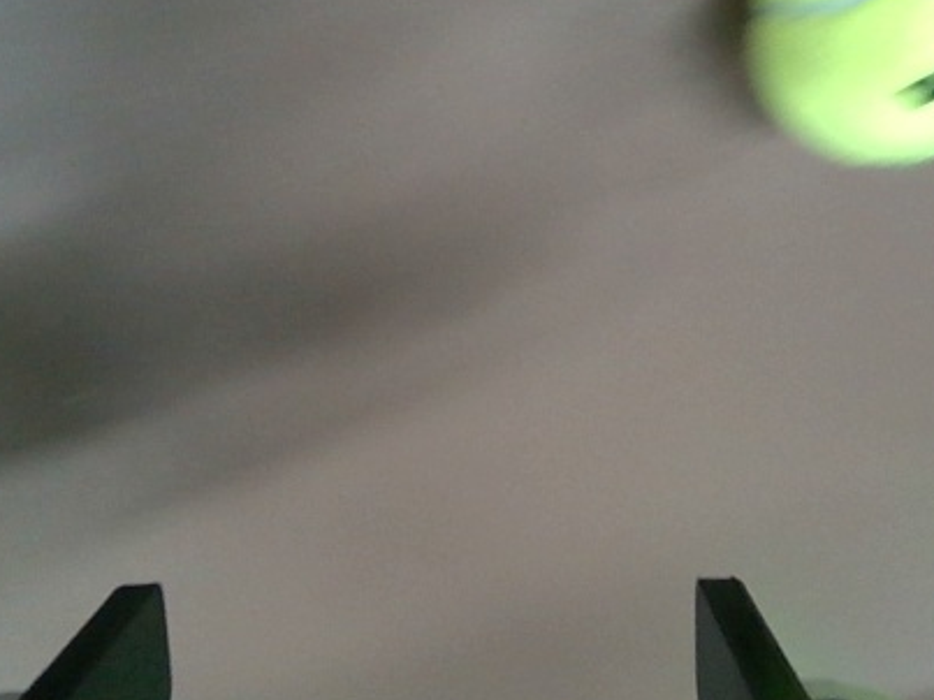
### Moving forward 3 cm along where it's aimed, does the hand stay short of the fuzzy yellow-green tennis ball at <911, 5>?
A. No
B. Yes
B

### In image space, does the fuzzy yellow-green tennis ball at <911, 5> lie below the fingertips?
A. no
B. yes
A

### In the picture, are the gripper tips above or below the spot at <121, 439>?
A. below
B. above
A

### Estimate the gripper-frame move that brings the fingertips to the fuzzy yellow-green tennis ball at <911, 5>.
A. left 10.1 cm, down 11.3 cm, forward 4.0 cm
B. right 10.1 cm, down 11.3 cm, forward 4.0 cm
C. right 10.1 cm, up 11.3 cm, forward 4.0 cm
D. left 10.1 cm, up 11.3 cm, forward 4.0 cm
C

